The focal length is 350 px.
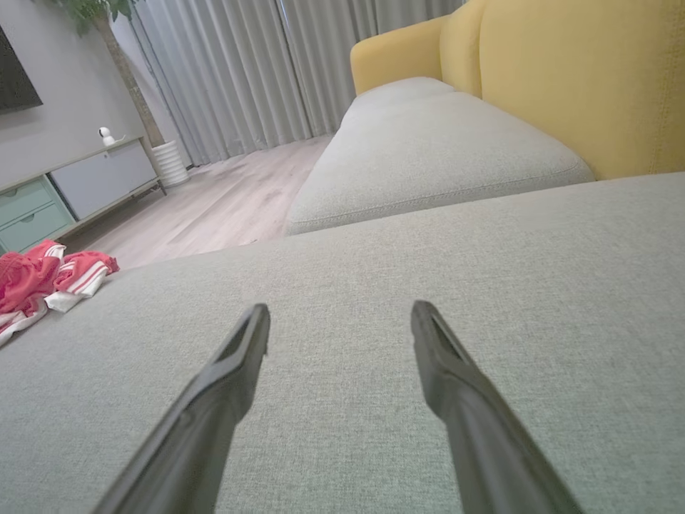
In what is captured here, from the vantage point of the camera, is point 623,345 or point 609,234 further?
point 609,234

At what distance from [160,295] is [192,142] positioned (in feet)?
13.250

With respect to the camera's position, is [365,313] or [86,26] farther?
[86,26]

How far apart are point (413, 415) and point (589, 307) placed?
0.139 m

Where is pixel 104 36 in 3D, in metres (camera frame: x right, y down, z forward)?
(-1.914, -1.774, 2.846)

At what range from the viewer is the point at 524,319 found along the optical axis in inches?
9.14

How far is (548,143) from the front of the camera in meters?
0.650

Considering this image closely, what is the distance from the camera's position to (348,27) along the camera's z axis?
129.30 inches

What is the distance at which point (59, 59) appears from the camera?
2.575 metres

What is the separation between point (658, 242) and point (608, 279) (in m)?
0.070

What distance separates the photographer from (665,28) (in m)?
0.438

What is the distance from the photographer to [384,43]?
8.339ft

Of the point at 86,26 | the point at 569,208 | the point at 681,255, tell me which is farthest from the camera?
the point at 86,26

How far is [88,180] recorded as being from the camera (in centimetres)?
226.3

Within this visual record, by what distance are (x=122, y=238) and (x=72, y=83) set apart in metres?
1.430

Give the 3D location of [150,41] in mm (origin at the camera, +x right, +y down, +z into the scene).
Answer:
(-1873, -2095, 3482)

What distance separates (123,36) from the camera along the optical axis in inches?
127.01

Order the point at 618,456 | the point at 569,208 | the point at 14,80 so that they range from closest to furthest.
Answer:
the point at 618,456
the point at 569,208
the point at 14,80

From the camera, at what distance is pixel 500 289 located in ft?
0.863

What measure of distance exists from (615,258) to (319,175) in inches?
24.70

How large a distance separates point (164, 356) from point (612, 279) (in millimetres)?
352

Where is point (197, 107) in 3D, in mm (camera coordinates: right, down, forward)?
(-1519, -1559, 3750)

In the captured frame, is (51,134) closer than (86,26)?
Yes
